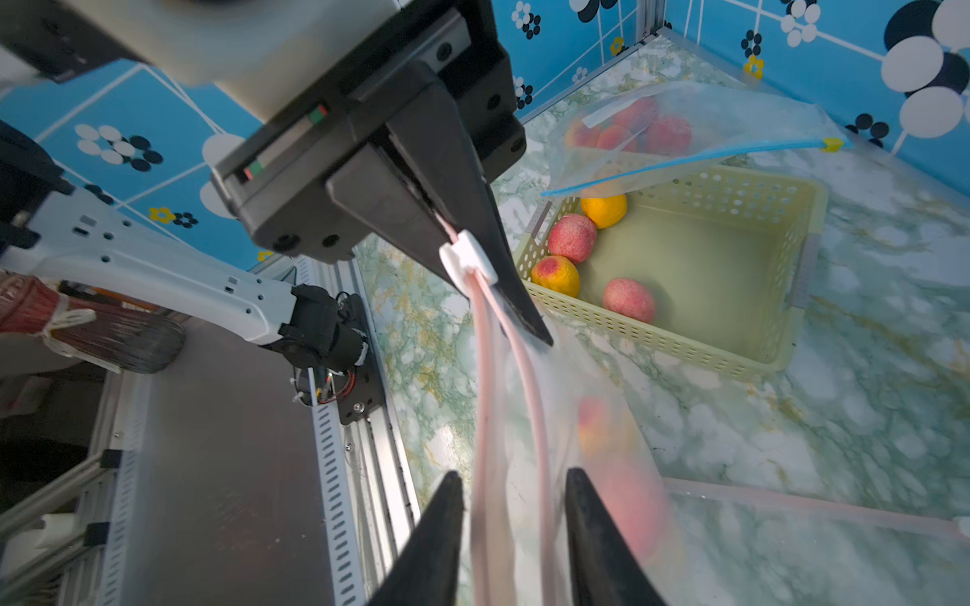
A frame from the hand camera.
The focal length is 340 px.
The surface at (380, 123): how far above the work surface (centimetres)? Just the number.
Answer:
38
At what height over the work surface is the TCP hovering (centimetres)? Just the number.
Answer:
33
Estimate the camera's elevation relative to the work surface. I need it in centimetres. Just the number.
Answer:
43
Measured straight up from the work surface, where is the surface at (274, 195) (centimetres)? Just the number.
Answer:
37
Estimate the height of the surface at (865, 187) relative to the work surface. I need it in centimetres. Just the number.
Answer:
0
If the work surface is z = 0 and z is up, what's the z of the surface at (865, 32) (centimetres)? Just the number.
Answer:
10
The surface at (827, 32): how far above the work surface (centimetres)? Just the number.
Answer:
8
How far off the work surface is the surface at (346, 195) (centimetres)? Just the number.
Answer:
37
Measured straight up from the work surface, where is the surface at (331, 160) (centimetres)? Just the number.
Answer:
37
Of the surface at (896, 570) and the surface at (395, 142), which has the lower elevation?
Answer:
surface at (896, 570)
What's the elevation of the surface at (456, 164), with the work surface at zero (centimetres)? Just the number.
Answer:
36
